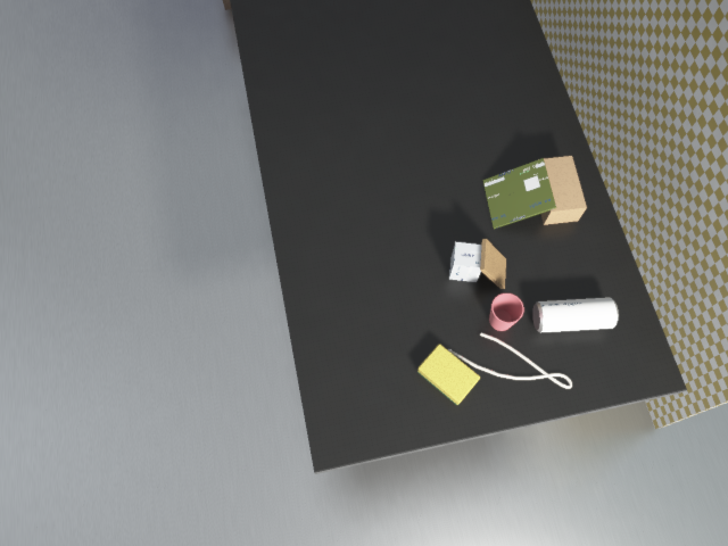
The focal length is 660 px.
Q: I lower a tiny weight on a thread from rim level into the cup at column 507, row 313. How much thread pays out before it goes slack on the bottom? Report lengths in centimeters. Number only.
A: 6
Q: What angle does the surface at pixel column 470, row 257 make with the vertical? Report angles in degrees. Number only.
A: 90
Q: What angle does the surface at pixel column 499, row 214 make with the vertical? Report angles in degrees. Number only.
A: 60
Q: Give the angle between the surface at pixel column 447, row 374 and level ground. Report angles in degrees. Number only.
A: 0
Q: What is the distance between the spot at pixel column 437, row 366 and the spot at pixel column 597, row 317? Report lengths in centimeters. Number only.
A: 28
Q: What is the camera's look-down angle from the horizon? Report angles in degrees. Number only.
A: 68
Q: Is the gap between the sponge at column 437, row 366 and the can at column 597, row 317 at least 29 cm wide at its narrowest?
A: No
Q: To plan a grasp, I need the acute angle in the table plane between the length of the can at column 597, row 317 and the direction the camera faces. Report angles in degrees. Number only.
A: 87
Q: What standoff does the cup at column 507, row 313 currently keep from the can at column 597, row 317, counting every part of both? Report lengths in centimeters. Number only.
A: 3
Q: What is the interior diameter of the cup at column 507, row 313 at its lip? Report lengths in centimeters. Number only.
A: 5
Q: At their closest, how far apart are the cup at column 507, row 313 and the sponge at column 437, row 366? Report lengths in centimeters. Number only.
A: 9
